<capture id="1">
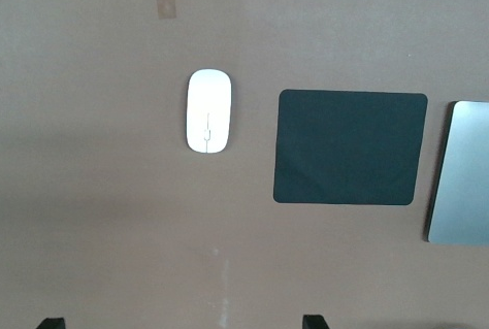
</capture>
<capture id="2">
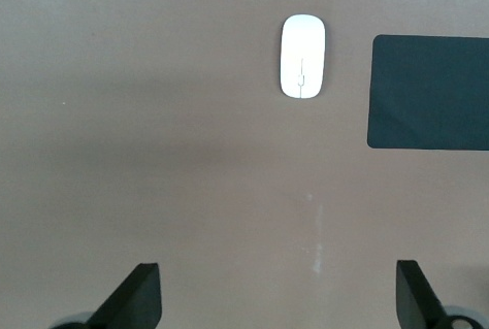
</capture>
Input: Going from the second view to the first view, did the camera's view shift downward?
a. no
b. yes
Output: a.
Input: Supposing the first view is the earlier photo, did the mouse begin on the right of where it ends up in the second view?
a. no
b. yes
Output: a.
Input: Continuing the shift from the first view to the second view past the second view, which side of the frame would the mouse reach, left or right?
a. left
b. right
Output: b.
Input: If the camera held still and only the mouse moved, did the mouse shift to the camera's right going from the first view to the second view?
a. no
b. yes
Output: b.
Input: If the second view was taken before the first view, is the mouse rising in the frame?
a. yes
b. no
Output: b.
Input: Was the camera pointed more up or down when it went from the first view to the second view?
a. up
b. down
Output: b.
